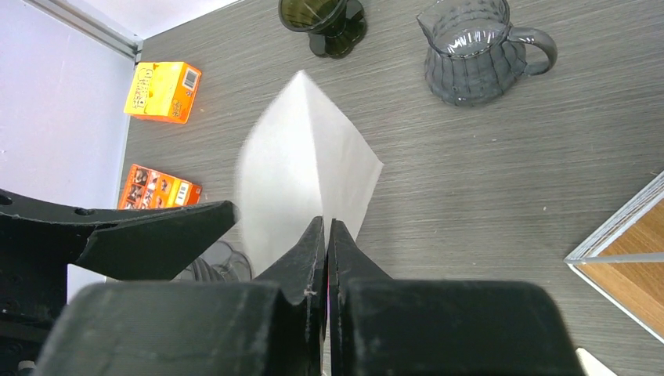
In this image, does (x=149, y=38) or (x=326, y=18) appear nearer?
(x=326, y=18)

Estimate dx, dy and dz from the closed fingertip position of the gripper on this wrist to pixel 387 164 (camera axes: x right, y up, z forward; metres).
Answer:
(0.071, 0.049, 0.287)

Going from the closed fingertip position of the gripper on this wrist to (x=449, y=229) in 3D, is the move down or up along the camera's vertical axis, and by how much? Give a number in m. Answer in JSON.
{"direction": "down", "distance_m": 0.029}

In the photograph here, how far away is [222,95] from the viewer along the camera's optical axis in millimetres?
598

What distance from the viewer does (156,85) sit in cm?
62.2

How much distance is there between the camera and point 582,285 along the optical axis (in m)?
0.322

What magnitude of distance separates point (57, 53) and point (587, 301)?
93.6 centimetres

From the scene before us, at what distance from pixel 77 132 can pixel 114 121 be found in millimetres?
87

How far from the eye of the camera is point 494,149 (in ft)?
1.253

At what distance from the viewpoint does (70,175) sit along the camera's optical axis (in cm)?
66.8

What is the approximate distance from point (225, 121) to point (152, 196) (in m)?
0.185

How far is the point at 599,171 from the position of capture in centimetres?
33.4

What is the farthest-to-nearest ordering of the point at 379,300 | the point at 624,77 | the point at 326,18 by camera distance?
the point at 326,18 → the point at 624,77 → the point at 379,300

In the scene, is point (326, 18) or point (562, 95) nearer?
point (562, 95)

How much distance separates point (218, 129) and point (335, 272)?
1.814ft

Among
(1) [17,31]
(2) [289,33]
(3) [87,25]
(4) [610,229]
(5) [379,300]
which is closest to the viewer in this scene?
(5) [379,300]

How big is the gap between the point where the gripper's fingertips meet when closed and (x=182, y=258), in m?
0.113

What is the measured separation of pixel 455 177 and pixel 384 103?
138mm

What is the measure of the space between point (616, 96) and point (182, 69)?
62.8cm

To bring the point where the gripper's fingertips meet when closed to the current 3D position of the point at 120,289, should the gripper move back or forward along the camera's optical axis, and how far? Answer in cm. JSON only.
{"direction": "back", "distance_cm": 11.6}

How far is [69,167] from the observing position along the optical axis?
0.667 metres

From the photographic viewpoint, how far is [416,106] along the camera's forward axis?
433mm

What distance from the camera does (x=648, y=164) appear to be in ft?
1.045

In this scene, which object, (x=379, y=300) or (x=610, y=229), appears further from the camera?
(x=610, y=229)

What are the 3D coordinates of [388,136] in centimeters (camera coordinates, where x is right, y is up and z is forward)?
(7.2, 6.8, 44.3)

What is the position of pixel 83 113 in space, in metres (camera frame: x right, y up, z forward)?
(-0.522, 0.157, 0.698)

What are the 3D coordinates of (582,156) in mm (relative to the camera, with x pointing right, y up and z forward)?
(254, 34, 343)
